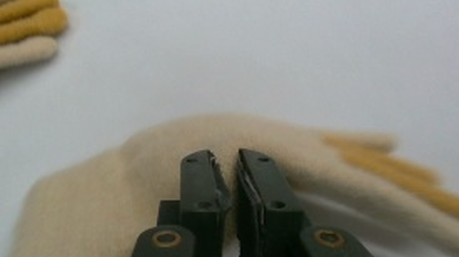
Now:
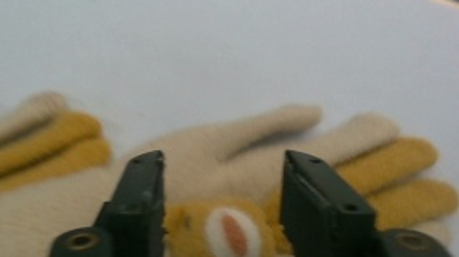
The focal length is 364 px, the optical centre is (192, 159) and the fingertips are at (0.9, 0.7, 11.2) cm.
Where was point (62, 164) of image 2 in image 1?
[29, 22]
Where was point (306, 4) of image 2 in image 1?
out of view
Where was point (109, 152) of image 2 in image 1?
[65, 17]
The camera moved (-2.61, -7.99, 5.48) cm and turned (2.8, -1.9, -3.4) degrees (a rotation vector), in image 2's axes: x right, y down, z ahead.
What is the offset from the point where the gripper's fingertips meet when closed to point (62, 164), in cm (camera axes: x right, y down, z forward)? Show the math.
In image 1: (29, 22)
Lens distortion: small
Corrected for the turn = (29, 22) rotated by (-2.8, 1.9, 3.4) degrees = (54, 35)
Shift in y = 35 − 164 = -129 px
Pixels from centre = 35 − 159 = -124 px
Depth = (focal length × move down − pixels from centre × move ahead) ÷ shift = (364 × (-7.99) − (-124) × 5.48) ÷ (-129) = (-2908.36 − (-679.52)) ÷ (-129) = -2228.84 ÷ (-129) = 17.3 cm
Right of the camera = (x − centre x) × depth ÷ focal length = (62 − 192) × 17.3 ÷ 364 = -6.2 cm
Down from the camera = (y − centre y) × depth ÷ focal length = (164 − 159) × 17.3 ÷ 364 = 0.2 cm
From the fingertips = (right, down, depth) − fingertips = (-6.2, 0.2, 17.3) − (0.9, 0.7, 11.2) = (-7.1, -0.5, 6.1) cm
Between the fingers? no
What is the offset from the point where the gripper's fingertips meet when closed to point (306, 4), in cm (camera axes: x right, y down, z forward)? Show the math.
In image 1: out of view, so can't triangulate
Depth by eye ≈ 25.7 cm
Right of the camera ≈ 8.1 cm
Down from the camera ≈ -11.1 cm
From the fingertips = (right, down, depth) − fingertips = (8.1, -11.1, 25.7) − (0.9, 0.7, 11.2) = (7.2, -11.8, 14.5) cm
Between the fingers? no
